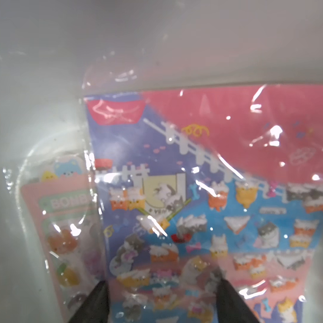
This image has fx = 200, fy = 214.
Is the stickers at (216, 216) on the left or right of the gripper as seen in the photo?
right
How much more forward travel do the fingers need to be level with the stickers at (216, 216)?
1.1 cm
